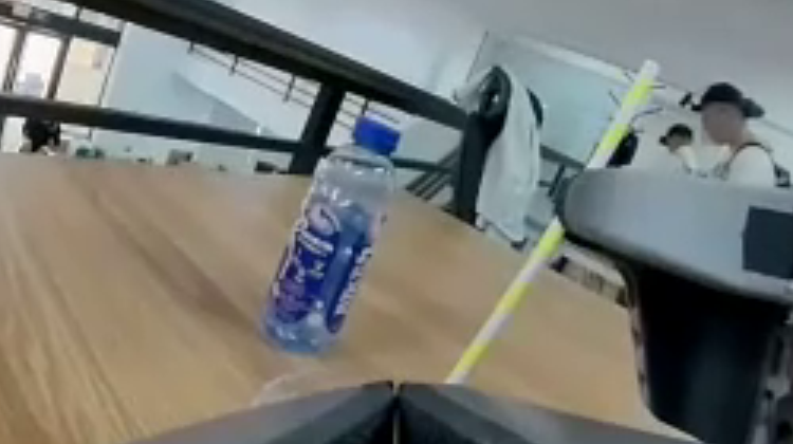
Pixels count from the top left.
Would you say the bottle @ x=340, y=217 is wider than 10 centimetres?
no
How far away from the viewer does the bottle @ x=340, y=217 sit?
0.381 metres, roughly.
